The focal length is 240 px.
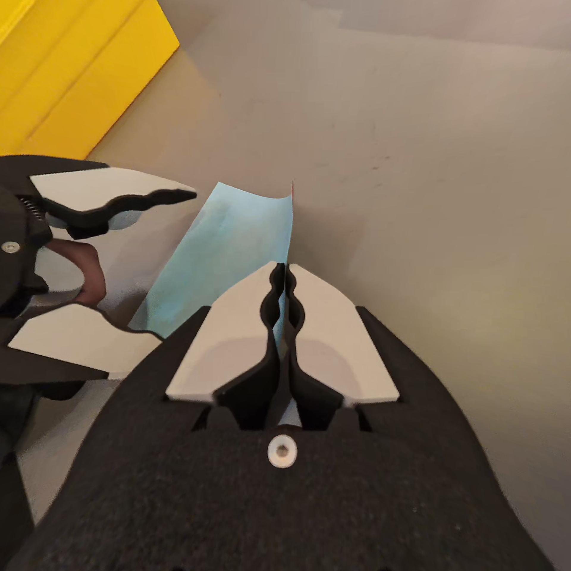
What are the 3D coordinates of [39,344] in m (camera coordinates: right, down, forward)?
(-0.112, 0.027, 0.108)

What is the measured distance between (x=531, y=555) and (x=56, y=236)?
0.41 metres

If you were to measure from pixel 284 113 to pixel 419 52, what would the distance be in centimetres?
11.2

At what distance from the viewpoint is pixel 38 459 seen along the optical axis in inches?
8.11

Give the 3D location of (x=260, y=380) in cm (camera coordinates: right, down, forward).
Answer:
(-0.7, 2.7, 6.8)

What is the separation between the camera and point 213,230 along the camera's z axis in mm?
209

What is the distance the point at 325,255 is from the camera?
0.552ft

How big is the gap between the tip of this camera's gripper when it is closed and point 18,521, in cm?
30.1

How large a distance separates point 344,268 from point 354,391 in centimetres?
10.7

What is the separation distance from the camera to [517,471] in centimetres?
10.9

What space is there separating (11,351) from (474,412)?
0.708ft

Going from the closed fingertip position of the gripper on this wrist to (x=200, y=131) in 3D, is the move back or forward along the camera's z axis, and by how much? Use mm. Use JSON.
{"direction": "forward", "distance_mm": 108}

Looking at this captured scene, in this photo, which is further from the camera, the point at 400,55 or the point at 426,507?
the point at 400,55

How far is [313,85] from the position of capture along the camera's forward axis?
0.704 feet

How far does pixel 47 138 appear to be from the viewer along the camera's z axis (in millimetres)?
274

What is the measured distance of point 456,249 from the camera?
14.1 centimetres

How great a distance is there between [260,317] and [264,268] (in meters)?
0.04

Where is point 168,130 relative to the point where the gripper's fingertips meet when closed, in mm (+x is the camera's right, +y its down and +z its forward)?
(-131, -164, 127)

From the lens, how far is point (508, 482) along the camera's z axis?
0.11 meters

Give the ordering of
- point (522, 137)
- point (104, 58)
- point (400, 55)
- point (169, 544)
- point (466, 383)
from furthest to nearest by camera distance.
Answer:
point (104, 58) > point (400, 55) > point (522, 137) > point (466, 383) > point (169, 544)

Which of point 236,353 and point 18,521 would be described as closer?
point 236,353

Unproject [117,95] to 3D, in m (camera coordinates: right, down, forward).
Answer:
(-0.205, -0.233, 0.294)

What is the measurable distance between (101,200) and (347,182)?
162 mm

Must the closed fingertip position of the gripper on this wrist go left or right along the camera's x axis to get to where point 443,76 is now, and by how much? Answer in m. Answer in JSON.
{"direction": "right", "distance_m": 0.115}

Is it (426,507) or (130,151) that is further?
(130,151)

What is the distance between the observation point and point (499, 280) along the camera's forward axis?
5.13 inches

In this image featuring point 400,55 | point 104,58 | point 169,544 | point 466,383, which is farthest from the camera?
point 104,58
